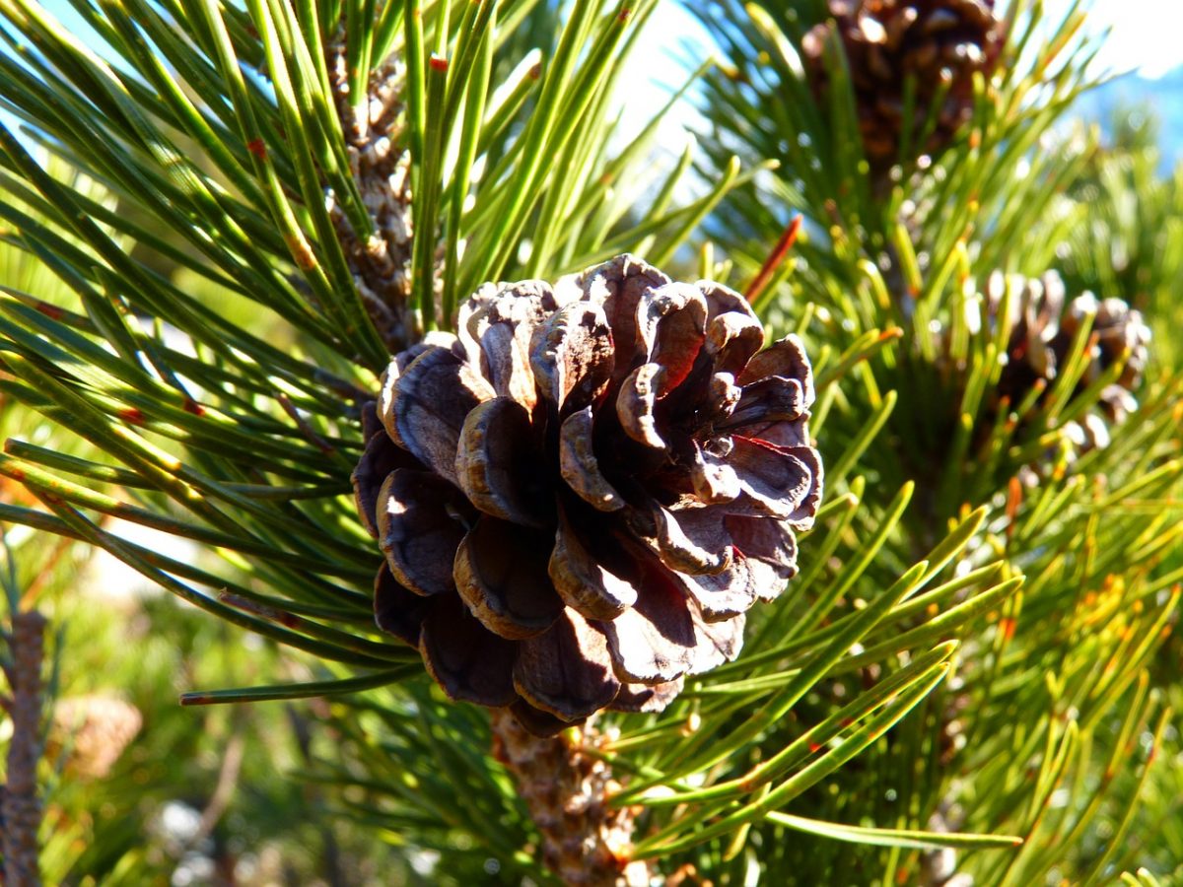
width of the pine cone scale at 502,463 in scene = 0.3 inches.
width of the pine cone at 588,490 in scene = 1.7 inches.
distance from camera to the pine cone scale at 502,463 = 6.1 inches.
